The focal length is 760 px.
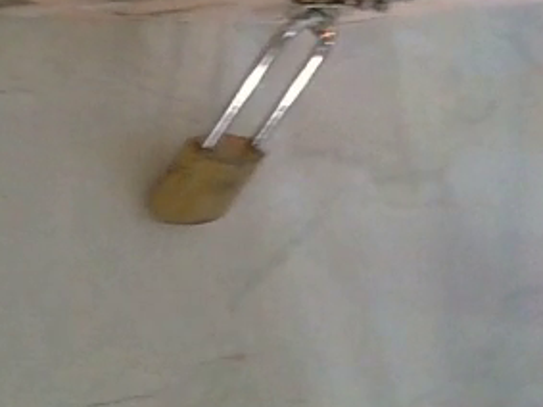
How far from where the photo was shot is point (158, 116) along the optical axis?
22.5 cm

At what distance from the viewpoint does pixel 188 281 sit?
0.237 meters

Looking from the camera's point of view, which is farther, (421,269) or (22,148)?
(421,269)

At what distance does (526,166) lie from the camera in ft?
1.762

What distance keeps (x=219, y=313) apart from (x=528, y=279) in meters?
0.344

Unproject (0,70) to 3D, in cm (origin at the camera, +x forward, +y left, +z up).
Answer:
(17.9, 6.6, 3.2)

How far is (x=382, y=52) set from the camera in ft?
1.155

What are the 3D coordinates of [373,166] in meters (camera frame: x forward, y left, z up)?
(0.340, -0.045, 0.017)

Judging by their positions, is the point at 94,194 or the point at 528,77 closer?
the point at 94,194

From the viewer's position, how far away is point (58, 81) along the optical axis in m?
0.194

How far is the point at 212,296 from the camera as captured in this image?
24.6 centimetres

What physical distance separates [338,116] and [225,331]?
0.110 meters

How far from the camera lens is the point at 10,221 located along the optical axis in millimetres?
182

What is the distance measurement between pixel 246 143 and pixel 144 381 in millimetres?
75

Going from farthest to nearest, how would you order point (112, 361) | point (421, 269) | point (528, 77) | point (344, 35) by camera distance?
point (528, 77) → point (421, 269) → point (344, 35) → point (112, 361)

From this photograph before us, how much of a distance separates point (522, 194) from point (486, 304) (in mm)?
104

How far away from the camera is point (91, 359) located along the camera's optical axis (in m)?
0.203

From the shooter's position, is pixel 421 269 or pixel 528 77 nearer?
pixel 421 269

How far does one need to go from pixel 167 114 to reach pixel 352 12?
6.5cm

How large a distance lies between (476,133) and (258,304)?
9.47 inches

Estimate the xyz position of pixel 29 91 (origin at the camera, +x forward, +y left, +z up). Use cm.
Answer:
(18.6, 6.1, 2.8)

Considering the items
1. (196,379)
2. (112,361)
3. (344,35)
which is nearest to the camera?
(112,361)

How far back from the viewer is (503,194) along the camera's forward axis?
0.494 metres
